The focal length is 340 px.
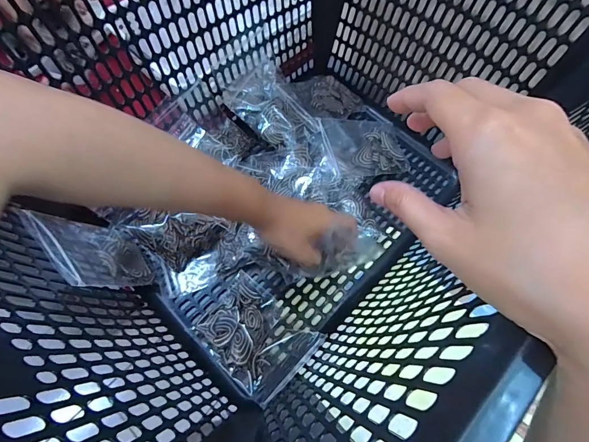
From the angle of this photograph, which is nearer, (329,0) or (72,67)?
(72,67)

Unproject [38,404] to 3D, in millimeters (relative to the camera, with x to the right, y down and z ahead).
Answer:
(-125, 90, 166)

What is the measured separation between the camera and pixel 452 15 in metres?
0.411

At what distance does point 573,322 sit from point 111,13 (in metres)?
0.415

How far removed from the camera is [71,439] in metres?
0.163

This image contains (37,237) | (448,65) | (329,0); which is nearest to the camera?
(37,237)

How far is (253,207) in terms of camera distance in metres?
0.274

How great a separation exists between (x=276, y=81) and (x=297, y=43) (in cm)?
7.8

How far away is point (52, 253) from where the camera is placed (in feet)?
0.991

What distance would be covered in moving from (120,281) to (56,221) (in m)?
0.088

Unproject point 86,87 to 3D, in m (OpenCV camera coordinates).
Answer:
(-0.214, -0.138, 0.353)

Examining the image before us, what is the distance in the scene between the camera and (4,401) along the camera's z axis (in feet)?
0.499

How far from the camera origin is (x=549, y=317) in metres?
0.102

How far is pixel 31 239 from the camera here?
30.2cm

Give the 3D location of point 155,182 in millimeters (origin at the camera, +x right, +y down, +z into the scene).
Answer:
(-84, -23, 204)

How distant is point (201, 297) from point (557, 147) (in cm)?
39.3

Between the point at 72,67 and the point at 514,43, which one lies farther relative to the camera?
the point at 514,43

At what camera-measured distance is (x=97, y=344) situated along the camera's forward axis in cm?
25.8

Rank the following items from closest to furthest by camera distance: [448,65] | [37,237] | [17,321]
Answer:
[17,321]
[37,237]
[448,65]

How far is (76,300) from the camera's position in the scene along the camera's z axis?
285 mm

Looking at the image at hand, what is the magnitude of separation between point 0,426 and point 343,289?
1.139 ft

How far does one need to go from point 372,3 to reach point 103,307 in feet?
1.637

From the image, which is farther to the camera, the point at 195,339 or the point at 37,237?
the point at 195,339
